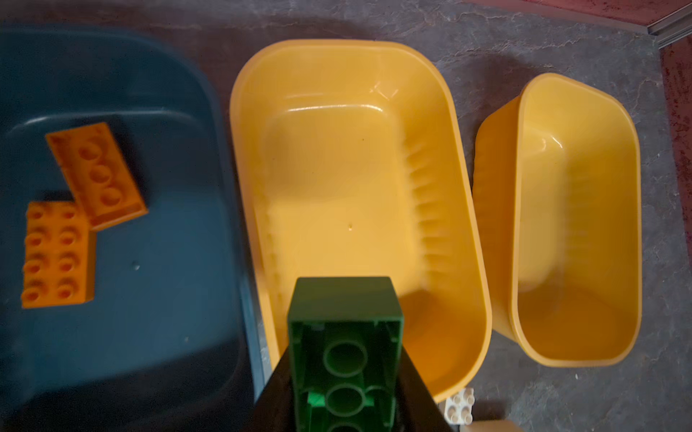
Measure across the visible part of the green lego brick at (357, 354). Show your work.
True size ≈ 3.1 cm
Edge pixels: (289, 354), (400, 354)
Apparent size = 400 − 289 = 111 px
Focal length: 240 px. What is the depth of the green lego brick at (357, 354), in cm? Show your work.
Depth = focal length × true size ÷ apparent size = 240 × 3.1 ÷ 111 = 6.7 cm
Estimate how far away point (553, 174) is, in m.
0.301
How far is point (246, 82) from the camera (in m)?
0.148
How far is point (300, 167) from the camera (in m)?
0.214
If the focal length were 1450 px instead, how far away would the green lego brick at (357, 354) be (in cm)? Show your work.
Depth = focal length × true size ÷ apparent size = 1450 × 3.1 ÷ 111 = 40.5 cm
